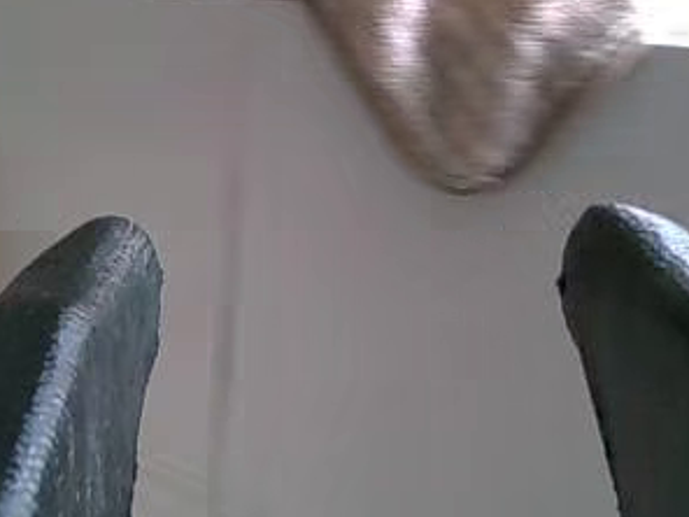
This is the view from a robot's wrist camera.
> How far are the point at column 457, row 234 and the point at column 215, row 480 from each other, in inches? Use a full sentence.
Measured in 3D, the distance from the point at column 457, row 234 to the point at column 215, row 480 is 7.4 inches.
> The point at column 215, row 480 and the point at column 457, row 234: which one is nearer to the camera? Use a full sentence.
Of the point at column 215, row 480 and the point at column 457, row 234, the lower depth value goes to the point at column 457, row 234.
> What is the true 3D distance from the point at column 131, row 10 to the point at column 280, row 387, in inches? Use a full sentence.
The segment joining the point at column 131, row 10 and the point at column 280, row 387 has a length of 7.6 inches.
> Camera distance of the point at column 655, row 103, in inches? Use a full sentence.
The point at column 655, row 103 has a depth from the camera of 13.1 inches.
> How do the point at column 194, row 413 and the point at column 110, row 327 compare, which is closer to the camera? Use a full sentence.
Comparing the point at column 194, row 413 with the point at column 110, row 327, the nearer to the camera is the point at column 110, row 327.
> distance from camera to the point at column 131, row 10, in inches? Use a full sentence.
The camera is separated from the point at column 131, row 10 by 17.3 inches.
> Checking: how far is the point at column 280, row 387 from my camera right now, in inches? Use a full sentence.
The camera is separated from the point at column 280, row 387 by 17.3 inches.
> Find the distance between the point at column 110, row 327 and the point at column 655, row 103. I need it in inches. Use a full sentence.
The distance from the point at column 110, row 327 to the point at column 655, row 103 is 11.5 inches.
